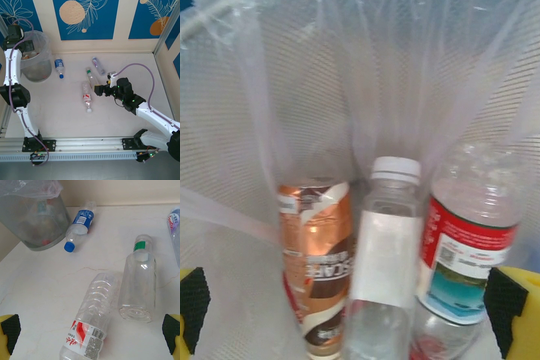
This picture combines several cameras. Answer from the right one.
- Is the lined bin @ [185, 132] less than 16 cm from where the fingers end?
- Yes.
